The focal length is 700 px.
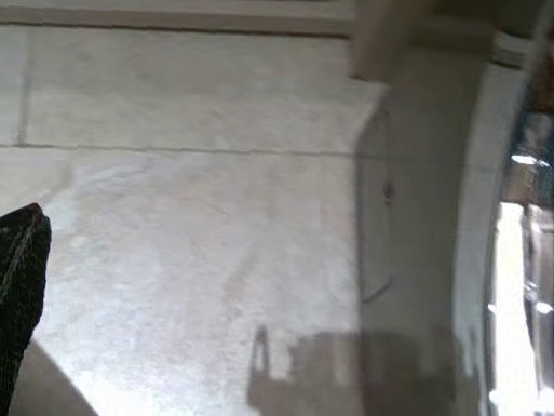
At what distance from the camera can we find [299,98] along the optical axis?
0.805 m

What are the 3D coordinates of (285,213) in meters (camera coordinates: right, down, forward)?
(0.007, 0.006, 0.759)

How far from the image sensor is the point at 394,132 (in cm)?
62.8

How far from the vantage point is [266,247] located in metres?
0.745

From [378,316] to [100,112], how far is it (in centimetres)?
37.2

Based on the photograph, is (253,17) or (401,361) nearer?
(401,361)

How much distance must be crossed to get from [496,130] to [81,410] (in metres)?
0.493

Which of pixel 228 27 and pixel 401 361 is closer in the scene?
pixel 401 361

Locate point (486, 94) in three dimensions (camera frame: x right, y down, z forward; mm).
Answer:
(112, -61, 386)

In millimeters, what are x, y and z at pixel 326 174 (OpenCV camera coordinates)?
(53, -36, 779)

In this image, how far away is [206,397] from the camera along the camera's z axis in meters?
0.688

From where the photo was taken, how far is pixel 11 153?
74.7cm

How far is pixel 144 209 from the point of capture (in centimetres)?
74.4

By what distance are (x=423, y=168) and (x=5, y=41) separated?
509 mm

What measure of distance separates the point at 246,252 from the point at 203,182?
0.091 m

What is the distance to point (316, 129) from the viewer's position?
0.796 meters

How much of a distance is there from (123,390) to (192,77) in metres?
0.352

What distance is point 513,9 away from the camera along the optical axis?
1.188 feet

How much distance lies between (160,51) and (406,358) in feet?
1.465

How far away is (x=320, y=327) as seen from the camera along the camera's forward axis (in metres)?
0.722
